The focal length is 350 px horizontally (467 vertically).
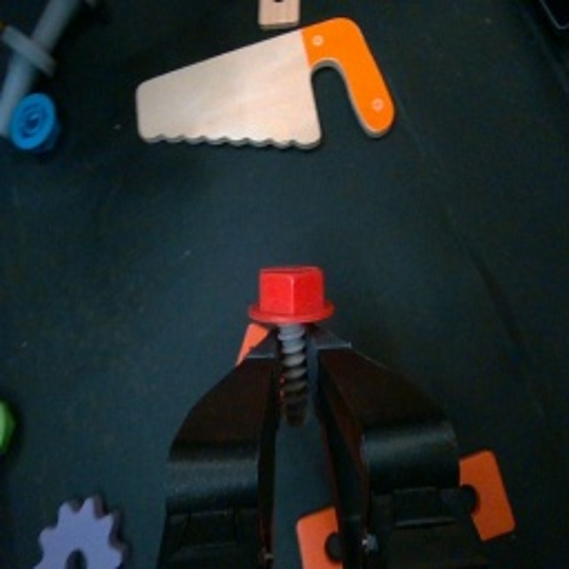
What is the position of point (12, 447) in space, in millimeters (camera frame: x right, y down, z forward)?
(-155, 69, 196)

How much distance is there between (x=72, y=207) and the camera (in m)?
0.22

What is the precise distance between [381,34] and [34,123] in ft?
0.74

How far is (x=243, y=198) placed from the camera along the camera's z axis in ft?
0.68

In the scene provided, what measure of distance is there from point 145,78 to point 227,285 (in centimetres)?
12.2

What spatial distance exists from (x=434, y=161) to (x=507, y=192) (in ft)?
0.13

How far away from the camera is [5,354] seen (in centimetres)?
20.7

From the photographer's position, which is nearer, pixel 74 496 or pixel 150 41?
pixel 74 496

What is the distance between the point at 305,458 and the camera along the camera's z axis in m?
0.18

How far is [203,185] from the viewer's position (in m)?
0.21

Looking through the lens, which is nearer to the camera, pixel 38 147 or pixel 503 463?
pixel 503 463

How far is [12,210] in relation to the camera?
0.22m

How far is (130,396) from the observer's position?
0.637 feet

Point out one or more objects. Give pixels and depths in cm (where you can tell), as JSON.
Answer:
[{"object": "orange handle", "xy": [352, 74], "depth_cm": 20.6}, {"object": "red screw", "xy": [292, 298]}]

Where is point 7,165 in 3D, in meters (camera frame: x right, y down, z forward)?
(-0.185, -0.061, 0.230)

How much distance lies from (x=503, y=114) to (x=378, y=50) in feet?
0.25

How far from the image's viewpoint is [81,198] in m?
0.22
